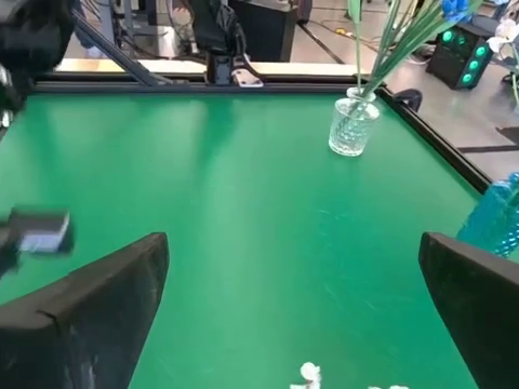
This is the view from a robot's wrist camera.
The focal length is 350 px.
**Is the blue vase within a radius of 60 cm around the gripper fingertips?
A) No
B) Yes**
B)

